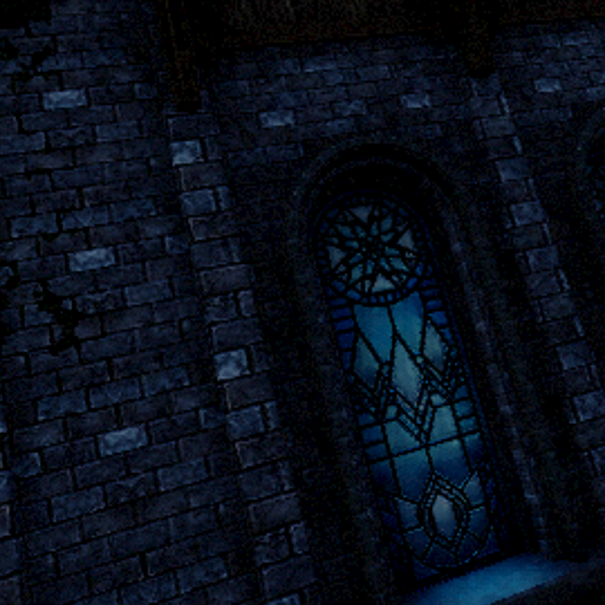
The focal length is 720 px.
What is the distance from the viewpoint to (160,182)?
651cm

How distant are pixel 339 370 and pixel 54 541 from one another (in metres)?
2.45

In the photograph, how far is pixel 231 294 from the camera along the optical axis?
6.30 m

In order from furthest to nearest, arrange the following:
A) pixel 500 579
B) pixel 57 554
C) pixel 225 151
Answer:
pixel 225 151, pixel 500 579, pixel 57 554

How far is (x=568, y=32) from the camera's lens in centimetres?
755

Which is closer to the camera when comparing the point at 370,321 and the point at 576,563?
the point at 576,563

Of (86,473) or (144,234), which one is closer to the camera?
(86,473)

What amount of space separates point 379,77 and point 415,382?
121 inches

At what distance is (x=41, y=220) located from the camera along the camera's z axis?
6303 millimetres

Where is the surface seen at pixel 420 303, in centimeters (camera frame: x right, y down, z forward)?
(118, -1, 700)

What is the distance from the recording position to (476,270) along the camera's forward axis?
21.8ft

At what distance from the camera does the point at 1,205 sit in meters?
6.29

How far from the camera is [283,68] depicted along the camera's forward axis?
6.94 m

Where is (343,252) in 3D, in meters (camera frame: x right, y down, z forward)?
(0.43, -0.52, 7.02)

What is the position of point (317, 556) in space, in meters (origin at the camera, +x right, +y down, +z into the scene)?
(0.16, 2.00, 5.98)

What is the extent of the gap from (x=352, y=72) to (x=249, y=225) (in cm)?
194

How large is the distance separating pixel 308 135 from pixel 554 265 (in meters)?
2.72

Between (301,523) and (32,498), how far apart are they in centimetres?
200

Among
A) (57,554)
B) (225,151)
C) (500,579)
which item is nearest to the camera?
(57,554)

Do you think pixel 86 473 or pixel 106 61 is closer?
pixel 86 473

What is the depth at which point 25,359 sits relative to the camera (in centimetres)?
604

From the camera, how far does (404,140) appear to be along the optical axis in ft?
22.8

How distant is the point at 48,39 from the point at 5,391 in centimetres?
312
